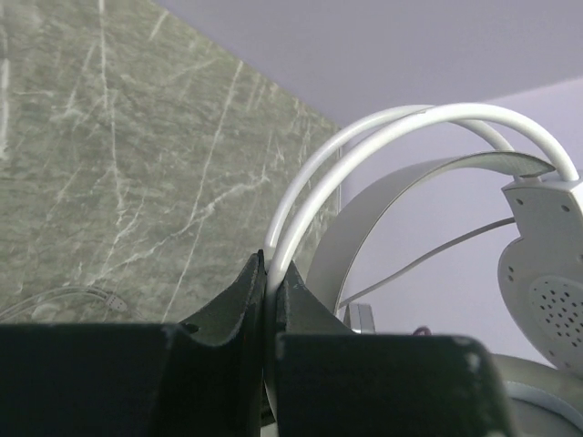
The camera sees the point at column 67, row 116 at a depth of 39.9 cm.
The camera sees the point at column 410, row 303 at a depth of 78.2 cm.
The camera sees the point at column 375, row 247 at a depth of 85.0 cm.
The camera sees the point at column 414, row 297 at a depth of 77.7 cm.
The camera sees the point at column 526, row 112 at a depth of 69.2 cm.
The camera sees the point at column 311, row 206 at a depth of 13.1 cm.
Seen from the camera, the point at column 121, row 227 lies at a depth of 44.0 cm.
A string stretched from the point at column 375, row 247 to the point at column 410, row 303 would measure 15.0 cm.
